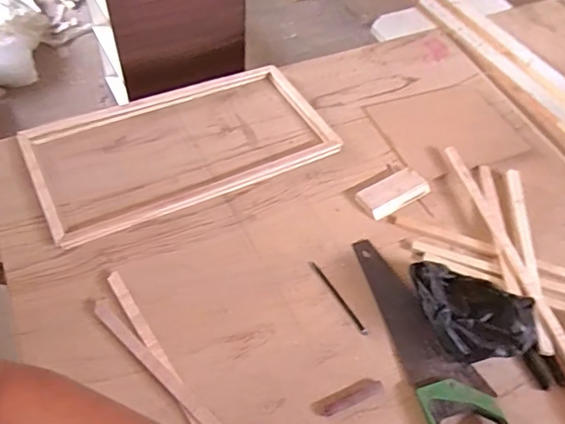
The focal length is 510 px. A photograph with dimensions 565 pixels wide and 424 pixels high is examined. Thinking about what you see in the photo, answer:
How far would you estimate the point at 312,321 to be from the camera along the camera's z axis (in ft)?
2.928

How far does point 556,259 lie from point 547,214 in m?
0.115

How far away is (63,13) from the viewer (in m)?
2.407

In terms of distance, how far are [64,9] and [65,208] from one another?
1.817 metres

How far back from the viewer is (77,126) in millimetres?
1124

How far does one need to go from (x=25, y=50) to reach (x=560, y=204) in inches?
83.02

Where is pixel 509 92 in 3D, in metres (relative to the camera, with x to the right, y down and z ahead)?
(0.576, -0.303, 1.294)

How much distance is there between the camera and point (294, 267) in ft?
3.157

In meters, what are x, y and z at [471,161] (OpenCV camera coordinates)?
(0.424, -0.113, 1.146)

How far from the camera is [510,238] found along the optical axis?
100.0 centimetres

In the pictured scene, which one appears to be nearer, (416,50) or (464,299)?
(464,299)

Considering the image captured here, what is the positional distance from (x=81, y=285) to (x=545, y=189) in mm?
975

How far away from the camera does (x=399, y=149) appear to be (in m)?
1.168

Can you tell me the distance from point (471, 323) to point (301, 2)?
2.261m

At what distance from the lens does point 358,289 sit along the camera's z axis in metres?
0.941

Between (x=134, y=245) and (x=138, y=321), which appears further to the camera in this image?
(x=134, y=245)

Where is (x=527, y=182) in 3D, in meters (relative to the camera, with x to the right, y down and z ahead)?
(0.546, -0.065, 1.136)

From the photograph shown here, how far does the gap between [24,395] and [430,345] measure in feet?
2.164

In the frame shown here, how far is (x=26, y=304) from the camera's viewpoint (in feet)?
2.793

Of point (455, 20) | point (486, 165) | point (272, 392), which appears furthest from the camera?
point (455, 20)

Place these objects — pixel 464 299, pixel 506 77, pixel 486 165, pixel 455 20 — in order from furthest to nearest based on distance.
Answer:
1. pixel 455 20
2. pixel 506 77
3. pixel 486 165
4. pixel 464 299

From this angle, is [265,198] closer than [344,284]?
No

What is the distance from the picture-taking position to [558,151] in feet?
3.869
